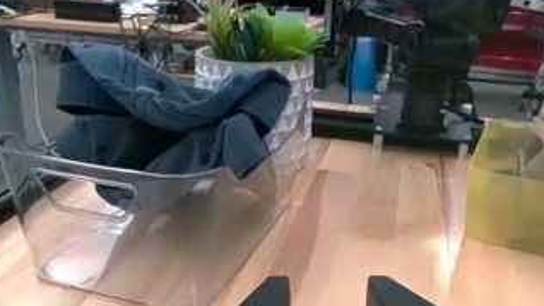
The camera is separated from the spot at (457, 221) by 53.2 cm.
Comparing the spot at (125, 36) with the spot at (195, 240), the object at greater depth is the spot at (125, 36).
The image puts the spot at (254, 91) at a depth of 41.0 cm.
Of the spot at (495, 300) and the spot at (377, 228), the lower depth value goes to the spot at (495, 300).
The depth at the spot at (443, 274) is 43.8 cm.
A string stretched from the spot at (495, 300) to the spot at (457, 221) would measure 13.5 cm.
